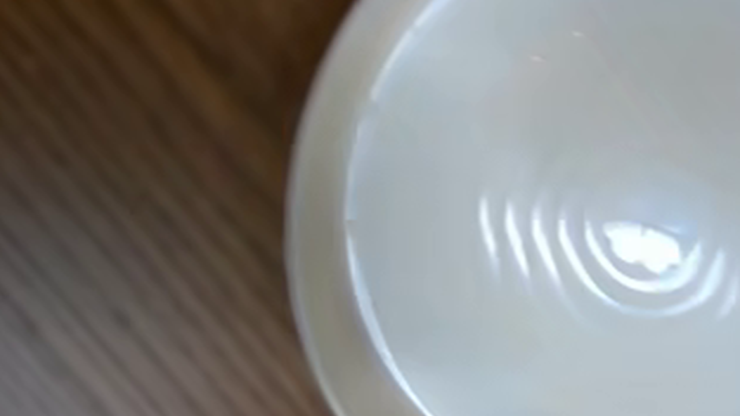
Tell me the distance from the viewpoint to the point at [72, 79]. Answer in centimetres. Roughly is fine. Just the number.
19

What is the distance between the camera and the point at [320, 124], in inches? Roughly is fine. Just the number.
7

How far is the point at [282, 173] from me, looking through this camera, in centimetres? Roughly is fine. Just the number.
20

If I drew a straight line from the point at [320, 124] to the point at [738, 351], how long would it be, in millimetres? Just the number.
126

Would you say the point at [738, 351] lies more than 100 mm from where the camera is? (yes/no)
Yes

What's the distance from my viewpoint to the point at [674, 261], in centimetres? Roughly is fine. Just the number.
19

